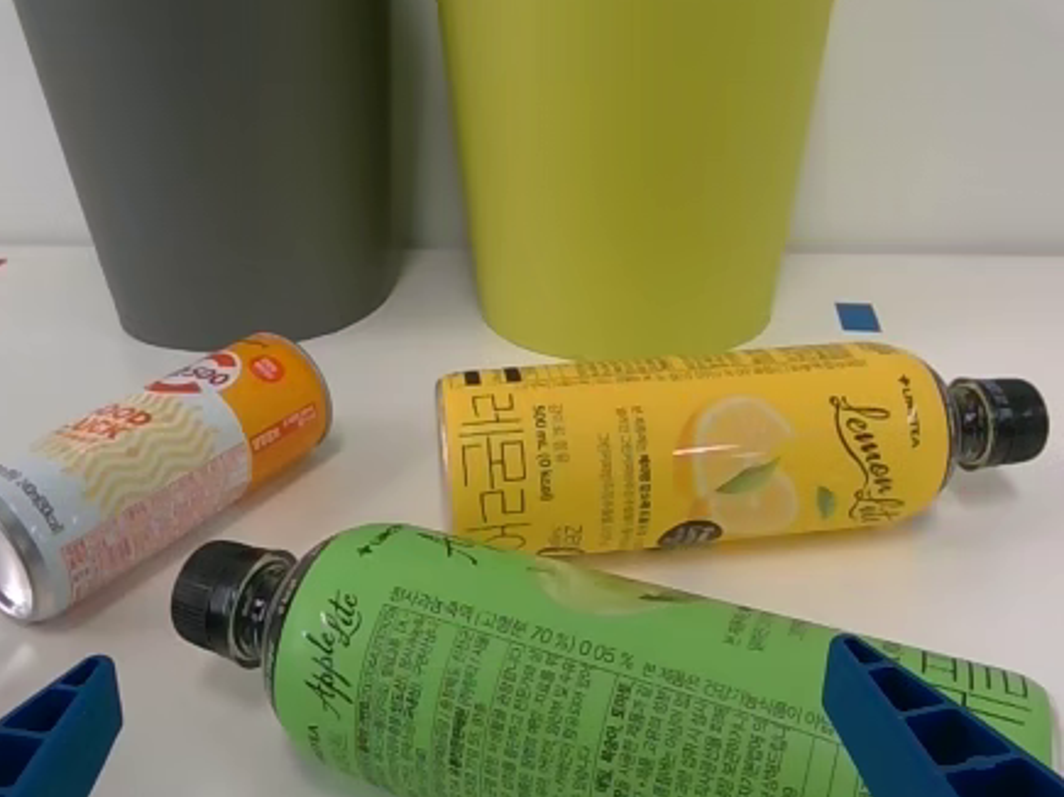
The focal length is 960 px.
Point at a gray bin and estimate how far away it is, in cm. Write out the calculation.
Location: (218, 81)
Endpoints: (48, 100), (388, 96)
Size in pixels = √((388 − 48)² + (100 − 96)²) = 340 px
Physical size ≈ 16.5 cm
Depth = focal length × physical size ÷ size in pixels = 960 × 16.5 ÷ 340 = 46.6 cm
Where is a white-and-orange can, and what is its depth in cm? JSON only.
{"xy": [74, 509], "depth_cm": 29.5}
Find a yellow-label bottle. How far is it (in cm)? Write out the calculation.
Location: (796, 438)
Endpoints: (738, 353), (751, 536)
Size in pixels = √((751 − 738)² + (536 − 353)²) = 183 px
Physical size ≈ 6.0 cm
Depth = focal length × physical size ÷ size in pixels = 960 × 6.0 ÷ 183 = 31.5 cm
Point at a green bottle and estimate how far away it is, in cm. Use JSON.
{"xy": [666, 744], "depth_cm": 18.6}
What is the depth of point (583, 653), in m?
0.200
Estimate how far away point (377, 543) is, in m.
0.233
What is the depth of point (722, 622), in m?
0.203
